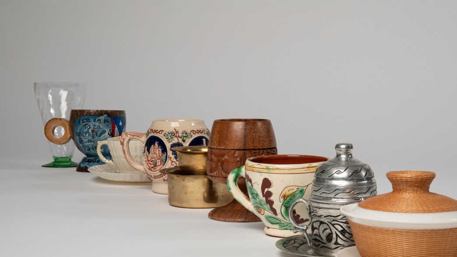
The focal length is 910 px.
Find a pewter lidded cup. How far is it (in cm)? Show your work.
Pixel: (331, 198)
Edge pixels: (314, 252), (352, 146)
Span in the image = sqrt((352 - 314)**2 + (252 - 146)**2) = 113 px
Physical span ~ 9.7 cm
Distance from the camera = focal length * physical span / span in the image = 910 * 9.7 / 113 = 78.1 cm
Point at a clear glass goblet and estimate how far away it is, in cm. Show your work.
Pixel: (59, 108)
Edge pixels: (58, 82), (60, 166)
Span in the image = sqrt((60 - 58)**2 + (166 - 82)**2) = 84 px
Physical span ~ 14.0 cm
Distance from the camera = focal length * physical span / span in the image = 910 * 14.0 / 84 = 151.7 cm
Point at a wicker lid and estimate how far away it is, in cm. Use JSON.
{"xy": [412, 196], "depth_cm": 69.1}
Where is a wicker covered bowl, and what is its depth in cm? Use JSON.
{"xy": [410, 226], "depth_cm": 67.1}
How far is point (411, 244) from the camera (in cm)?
67.6
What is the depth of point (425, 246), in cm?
67.6
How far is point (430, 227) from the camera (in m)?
0.670
